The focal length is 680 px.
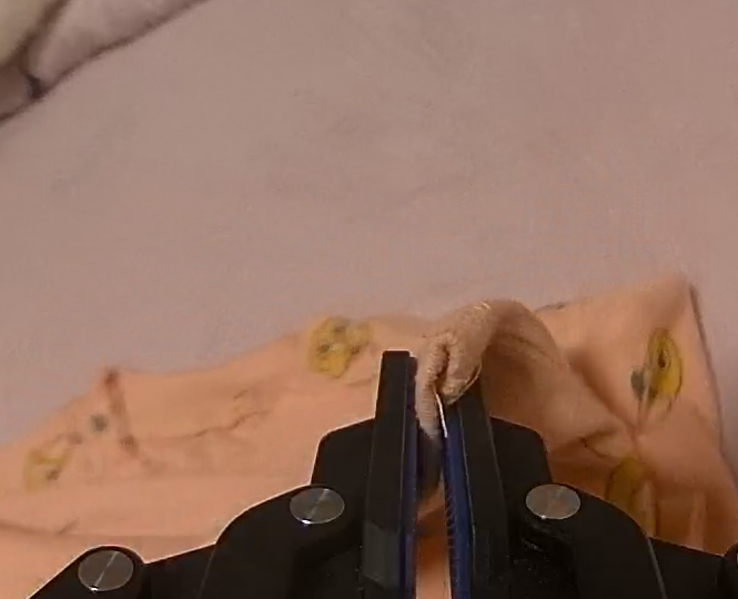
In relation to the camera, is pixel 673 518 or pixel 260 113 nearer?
pixel 673 518

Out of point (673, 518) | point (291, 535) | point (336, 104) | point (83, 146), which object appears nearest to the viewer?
point (291, 535)

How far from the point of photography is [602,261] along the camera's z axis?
199 mm

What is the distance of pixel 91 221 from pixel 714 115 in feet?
1.12

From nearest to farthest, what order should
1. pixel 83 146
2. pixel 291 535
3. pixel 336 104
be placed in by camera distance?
pixel 291 535 → pixel 336 104 → pixel 83 146

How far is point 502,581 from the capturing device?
0.07 m

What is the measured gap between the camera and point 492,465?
3.54 inches

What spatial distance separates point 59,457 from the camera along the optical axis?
29.2cm

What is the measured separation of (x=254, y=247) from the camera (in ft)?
0.96

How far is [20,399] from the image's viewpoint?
34.1 cm

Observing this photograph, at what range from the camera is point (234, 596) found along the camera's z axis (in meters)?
0.07

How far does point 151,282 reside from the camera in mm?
324

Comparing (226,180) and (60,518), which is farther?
(226,180)

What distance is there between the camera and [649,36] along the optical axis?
22.9 centimetres

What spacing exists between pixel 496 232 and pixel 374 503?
155 millimetres

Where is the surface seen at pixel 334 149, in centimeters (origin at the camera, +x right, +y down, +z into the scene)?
(-1.5, -6.6, 29.6)

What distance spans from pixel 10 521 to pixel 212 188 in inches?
7.64

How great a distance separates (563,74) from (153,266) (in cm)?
21.3

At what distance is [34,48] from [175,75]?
224 mm

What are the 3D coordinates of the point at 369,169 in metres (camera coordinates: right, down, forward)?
(0.000, -0.053, 0.278)

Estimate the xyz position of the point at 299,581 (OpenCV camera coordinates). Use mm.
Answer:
(-8, 32, 73)

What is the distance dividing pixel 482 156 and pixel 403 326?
0.241ft

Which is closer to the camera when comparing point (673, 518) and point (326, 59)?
point (673, 518)
